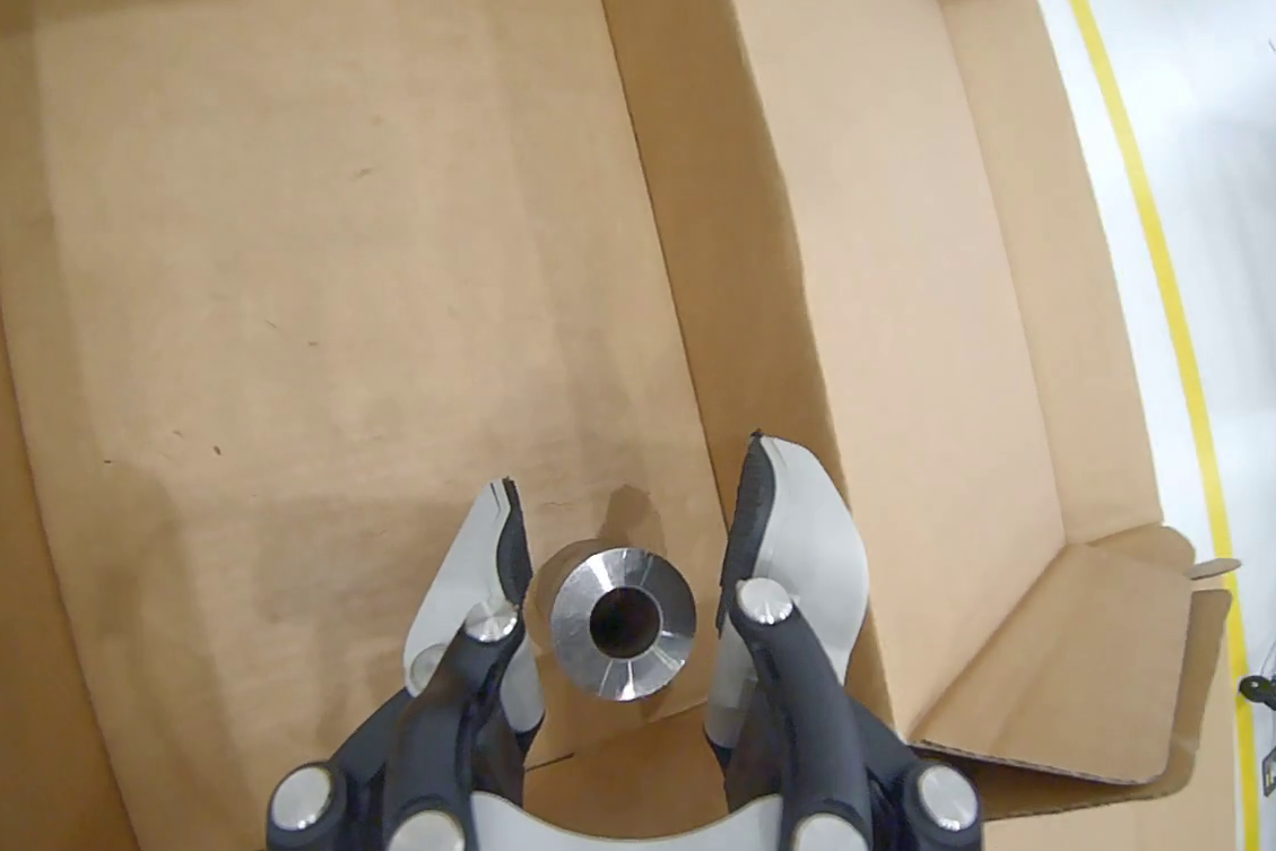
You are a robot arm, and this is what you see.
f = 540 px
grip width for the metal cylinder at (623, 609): 4 centimetres.
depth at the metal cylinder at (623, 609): 14 centimetres.
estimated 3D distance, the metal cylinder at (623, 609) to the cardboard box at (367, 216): 15 centimetres.
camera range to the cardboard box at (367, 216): 17 centimetres.
